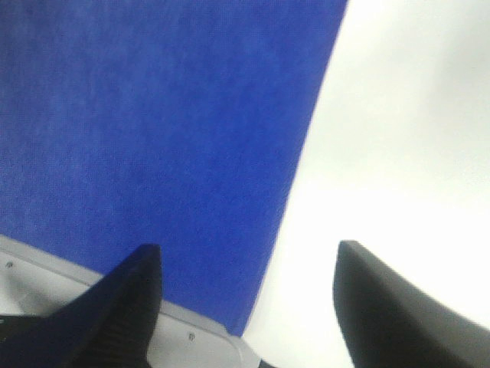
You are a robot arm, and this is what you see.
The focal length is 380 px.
For the fingertips to meet the pale grey rail at (46, 280), what sideways, vertical and forward/back shift is required in centimetres?
Answer: Left 15.1 centimetres / down 11.4 centimetres / forward 15.2 centimetres
Along the approach vector, what's the offset from the TCP to the towel at (154, 129) in centimetres?
Answer: 14.6 centimetres
Is the towel at (154, 129) sitting left or right of the fingertips?
Answer: Left
How much up-down offset separates the towel at (154, 129) from the TCP's approach line in the tool frame in centimetres?
Answer: Up 0.7 centimetres
